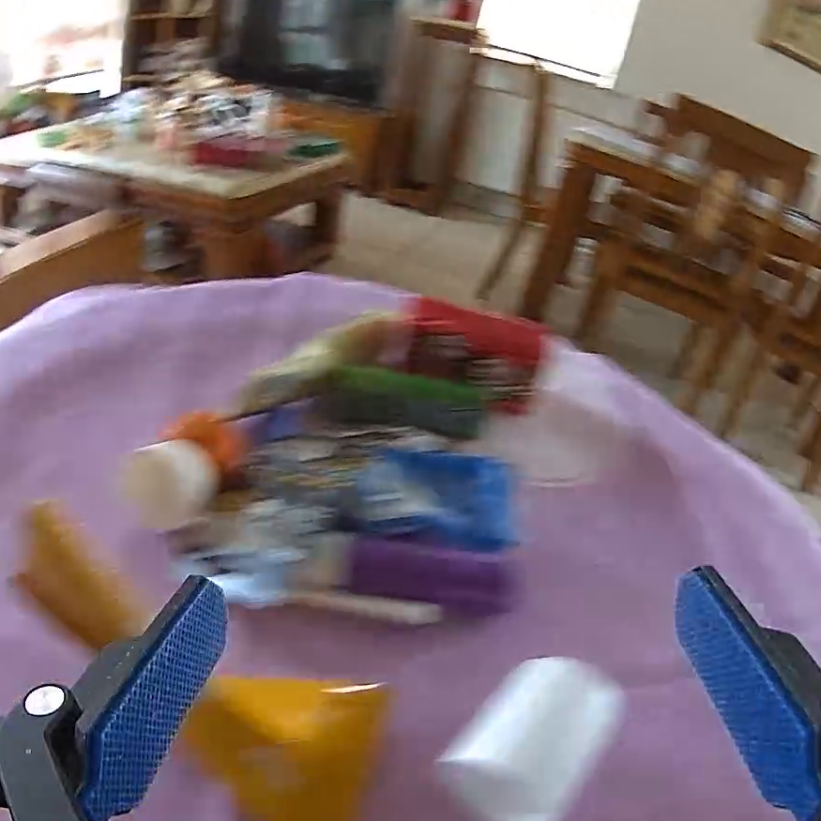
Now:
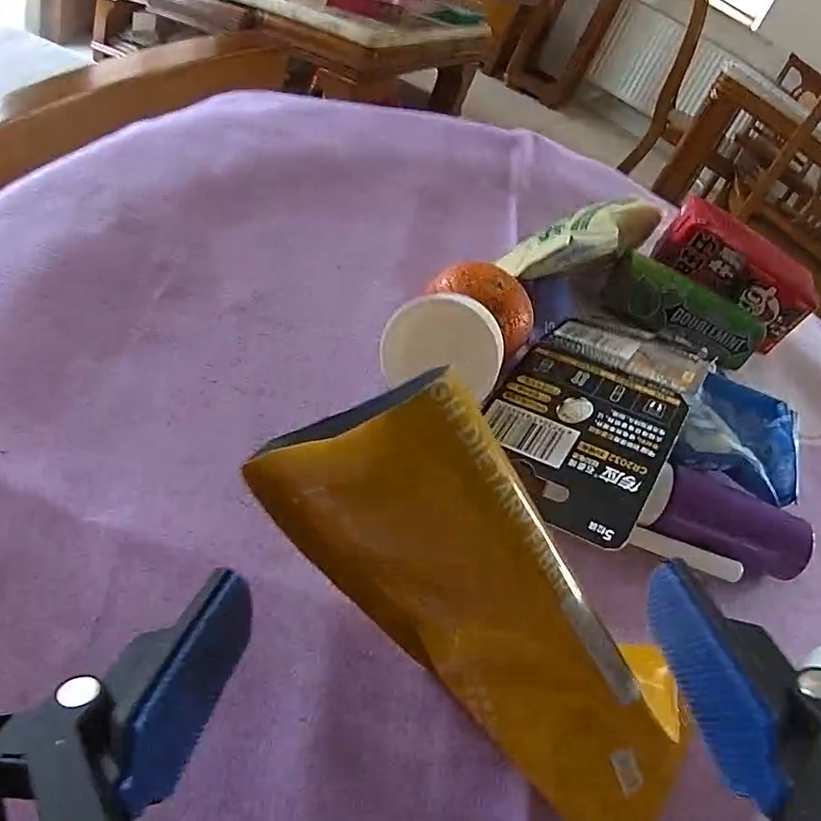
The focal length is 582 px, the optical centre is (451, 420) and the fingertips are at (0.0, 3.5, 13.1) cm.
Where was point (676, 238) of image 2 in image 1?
[402, 340]
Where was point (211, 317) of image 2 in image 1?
[29, 486]
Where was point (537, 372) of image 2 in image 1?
[242, 486]
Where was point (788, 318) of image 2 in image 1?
[526, 378]
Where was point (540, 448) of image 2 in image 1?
[222, 545]
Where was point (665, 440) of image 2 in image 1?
[336, 518]
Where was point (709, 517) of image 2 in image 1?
[398, 573]
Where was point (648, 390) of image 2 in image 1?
[330, 480]
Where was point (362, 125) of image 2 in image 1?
[134, 312]
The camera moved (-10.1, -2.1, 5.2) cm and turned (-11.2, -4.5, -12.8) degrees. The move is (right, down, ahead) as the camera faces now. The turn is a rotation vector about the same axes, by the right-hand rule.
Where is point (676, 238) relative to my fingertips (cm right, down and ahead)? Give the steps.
In image 1: (402, 340)
Lens distortion: too large to triangulate
Depth: about 26.8 cm
Right of the camera: about 11.4 cm
Down from the camera: about -9.2 cm
Offset = (right, down, depth) - fingertips = (11.4, -9.2, 26.8) - (0.0, 3.5, 13.1) = (11.4, -12.7, 13.7) cm
Is that point where the fingertips would close? no
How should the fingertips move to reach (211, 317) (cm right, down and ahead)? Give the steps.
In image 1: (29, 486)
Lens distortion: too large to triangulate
Depth: about 17.5 cm
Right of the camera: about -7.8 cm
Down from the camera: about -3.3 cm
Offset = (right, down, depth) - fingertips = (-7.8, -3.3, 17.5) - (0.0, 3.5, 13.1) = (-7.8, -6.8, 4.4) cm
Is that point where the fingertips would close? no
